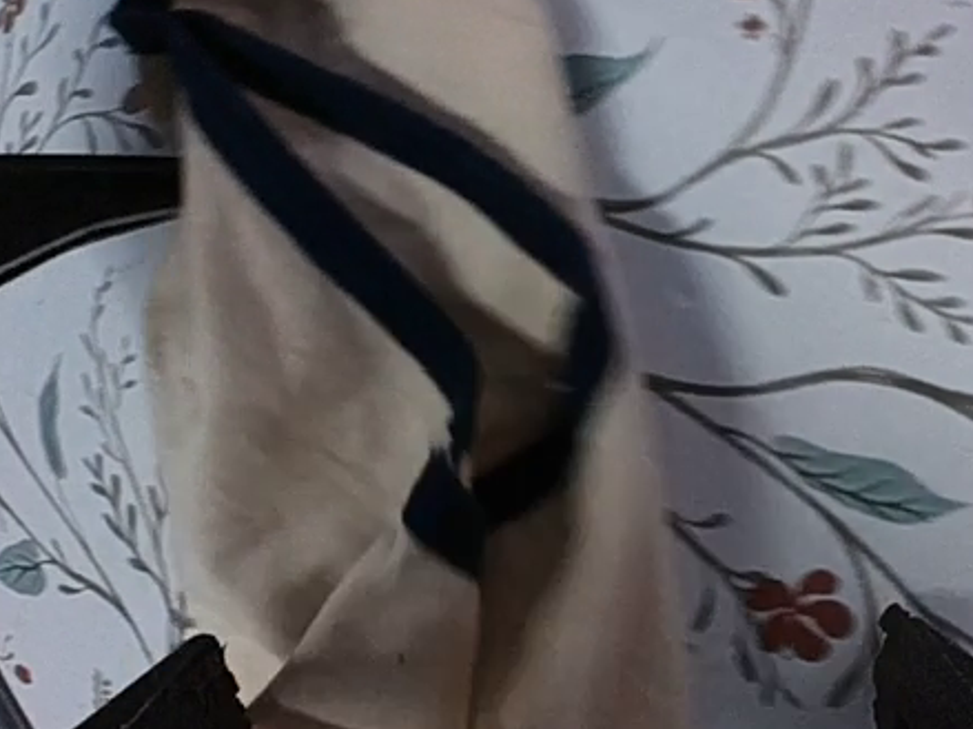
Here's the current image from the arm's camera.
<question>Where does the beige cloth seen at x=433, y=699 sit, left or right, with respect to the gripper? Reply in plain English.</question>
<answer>Relative to the end effector, the beige cloth seen at x=433, y=699 falls on the left.</answer>
